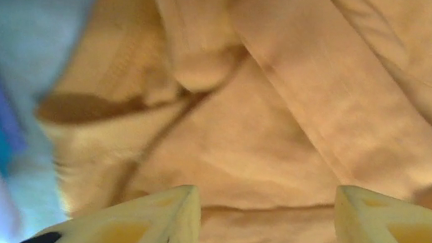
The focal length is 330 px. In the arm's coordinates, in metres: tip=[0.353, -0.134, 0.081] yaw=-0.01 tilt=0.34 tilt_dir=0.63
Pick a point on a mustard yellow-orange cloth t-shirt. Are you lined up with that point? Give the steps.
Mustard yellow-orange cloth t-shirt: at (313, 87)
Going straight down, the gripper lands at: (231, 105)
Gap right in the picture ≈ 0.041 m
Gap up in the picture ≈ 0.004 m
Picture right, in the arm's axes = (cos(yaw), sin(yaw)) = (cos(-0.01), sin(-0.01)) = (1.000, -0.010)
Picture up, in the arm's axes = (-sin(yaw), cos(yaw)) = (0.010, 1.000)
Move = gap right × picture right + gap up × picture up = 0.041 × (1.000, -0.010) + 0.004 × (0.010, 1.000) = (0.041, 0.004) m
New position = tip + move = (0.353, -0.134) + (0.041, 0.004) = (0.394, -0.130) m
Distance to move = √(0.041² + 0.004²) = 0.041 m
Lined up (within 0.02 m)? 0.041 ≥ 0.02, so no
